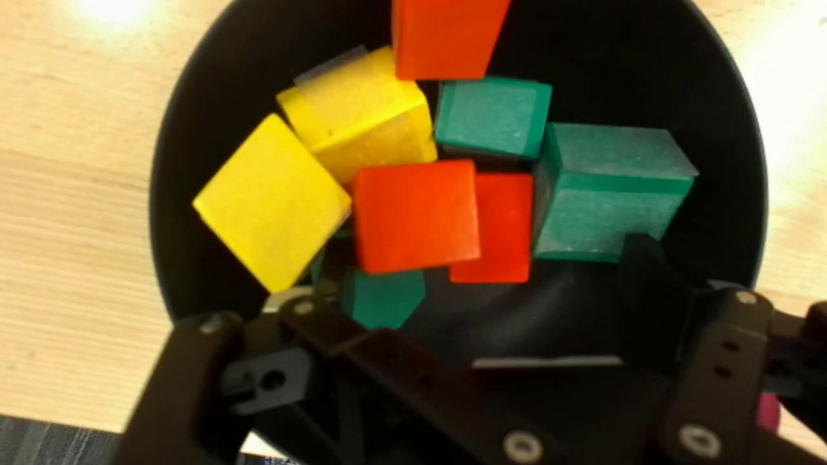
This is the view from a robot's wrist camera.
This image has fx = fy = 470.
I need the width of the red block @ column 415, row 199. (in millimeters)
I'd say 40 mm.
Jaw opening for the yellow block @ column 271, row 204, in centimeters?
I'd estimate 3.6 cm.
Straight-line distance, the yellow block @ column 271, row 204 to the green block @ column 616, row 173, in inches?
My estimate is 4.2 in.
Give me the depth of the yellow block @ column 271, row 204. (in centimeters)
Approximately 14.0 cm.
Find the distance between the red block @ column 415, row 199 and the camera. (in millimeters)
The depth is 151 mm.
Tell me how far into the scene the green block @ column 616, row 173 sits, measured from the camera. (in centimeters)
The camera is 14.8 cm from the green block @ column 616, row 173.
